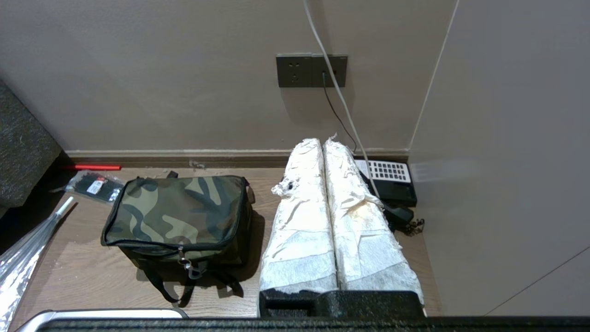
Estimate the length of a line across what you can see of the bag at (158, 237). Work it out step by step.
Physical size: about 33.9 cm
Edge pixels: (102, 234), (249, 243)
Size in pixels = sqrt((249 - 102)^2 + (243 - 234)^2) = 147 px
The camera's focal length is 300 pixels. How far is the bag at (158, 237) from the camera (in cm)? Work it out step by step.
Distance = focal length * physical size / size in pixels = 300 * 33.9 / 147 = 69.2 cm
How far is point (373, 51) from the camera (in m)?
0.716
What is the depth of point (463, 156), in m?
0.619
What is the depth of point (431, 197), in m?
0.791
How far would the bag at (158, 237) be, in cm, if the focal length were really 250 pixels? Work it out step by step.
Distance = focal length * physical size / size in pixels = 250 * 33.9 / 147 = 57.7 cm
